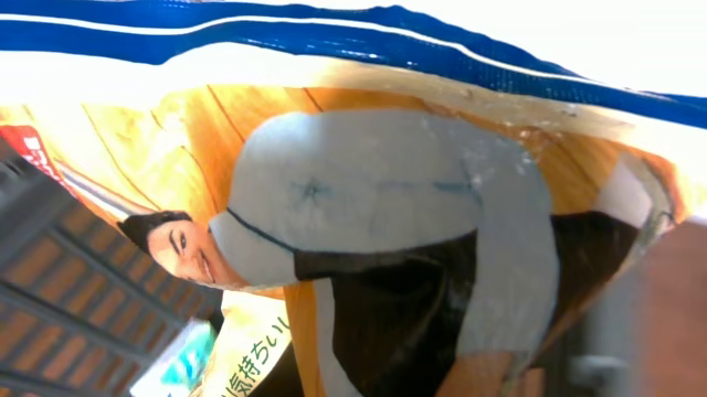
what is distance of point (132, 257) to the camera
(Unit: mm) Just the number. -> 253
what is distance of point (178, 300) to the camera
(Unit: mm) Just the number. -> 312
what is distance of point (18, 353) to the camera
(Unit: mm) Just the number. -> 199
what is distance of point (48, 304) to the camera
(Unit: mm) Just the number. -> 206
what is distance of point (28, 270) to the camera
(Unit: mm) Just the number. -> 191
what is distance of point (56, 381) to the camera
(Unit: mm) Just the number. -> 226
